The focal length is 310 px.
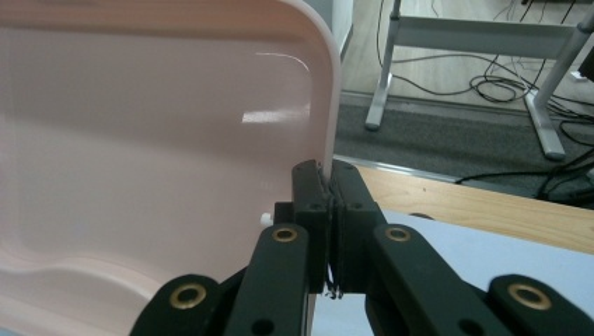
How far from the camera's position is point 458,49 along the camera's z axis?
1.414 m

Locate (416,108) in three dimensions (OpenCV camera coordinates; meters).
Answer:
(0.614, -0.303, 1.553)

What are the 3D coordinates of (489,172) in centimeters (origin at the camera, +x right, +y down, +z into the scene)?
(79.1, 2.2, 124.0)

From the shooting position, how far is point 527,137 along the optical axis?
54.28 inches

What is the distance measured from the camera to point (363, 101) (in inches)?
63.46

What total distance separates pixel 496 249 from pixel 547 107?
1.707 metres

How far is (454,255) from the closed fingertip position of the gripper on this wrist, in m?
0.256

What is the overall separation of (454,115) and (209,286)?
1.681 metres

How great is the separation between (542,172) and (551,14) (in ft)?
4.307

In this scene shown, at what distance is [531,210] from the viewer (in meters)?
0.360

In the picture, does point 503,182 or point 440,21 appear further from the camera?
point 440,21

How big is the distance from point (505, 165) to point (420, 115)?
1.432 ft

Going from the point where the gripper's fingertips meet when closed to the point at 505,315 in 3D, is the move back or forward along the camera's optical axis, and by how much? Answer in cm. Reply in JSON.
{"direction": "back", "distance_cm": 5.8}

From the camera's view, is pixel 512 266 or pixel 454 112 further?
pixel 454 112

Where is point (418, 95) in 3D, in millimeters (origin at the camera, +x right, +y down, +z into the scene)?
(654, -386, 1633)

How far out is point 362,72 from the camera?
1.815 m

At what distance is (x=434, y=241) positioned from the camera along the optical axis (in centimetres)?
31.5

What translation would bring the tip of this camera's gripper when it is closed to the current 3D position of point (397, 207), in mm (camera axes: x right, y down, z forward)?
(114, 43, 259)

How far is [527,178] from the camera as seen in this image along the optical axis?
4.003 feet

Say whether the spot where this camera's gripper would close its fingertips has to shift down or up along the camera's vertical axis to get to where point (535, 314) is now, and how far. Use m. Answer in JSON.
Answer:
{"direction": "down", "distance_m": 0.019}

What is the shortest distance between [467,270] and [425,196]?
0.361 feet

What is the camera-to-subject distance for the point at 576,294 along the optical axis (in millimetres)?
273

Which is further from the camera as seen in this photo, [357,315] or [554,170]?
[554,170]

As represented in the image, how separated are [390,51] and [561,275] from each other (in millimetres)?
1418

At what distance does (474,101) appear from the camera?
1582 millimetres

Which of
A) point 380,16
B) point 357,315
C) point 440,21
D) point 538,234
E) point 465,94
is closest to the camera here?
point 357,315

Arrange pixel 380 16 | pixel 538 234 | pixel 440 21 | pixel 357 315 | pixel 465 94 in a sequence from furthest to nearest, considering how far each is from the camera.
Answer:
pixel 380 16 → pixel 465 94 → pixel 440 21 → pixel 538 234 → pixel 357 315
